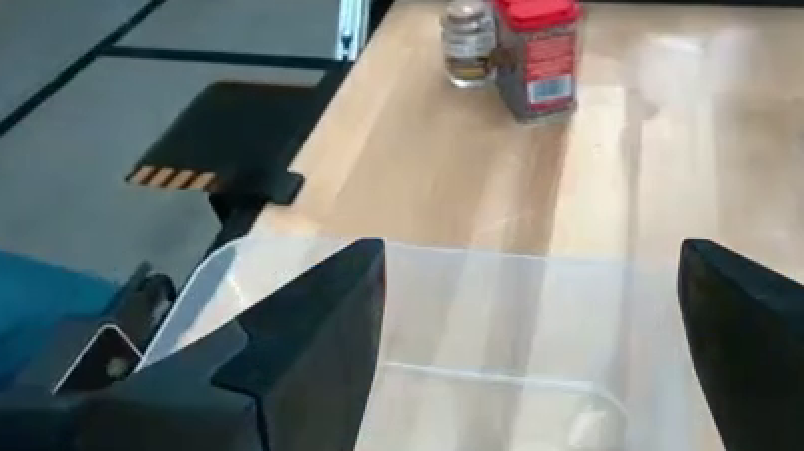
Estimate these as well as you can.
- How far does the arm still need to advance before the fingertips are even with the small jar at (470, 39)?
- approx. 37.2 cm
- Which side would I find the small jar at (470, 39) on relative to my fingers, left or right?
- left
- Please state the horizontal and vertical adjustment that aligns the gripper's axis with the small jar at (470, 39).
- left: 1.2 cm; down: 3.4 cm
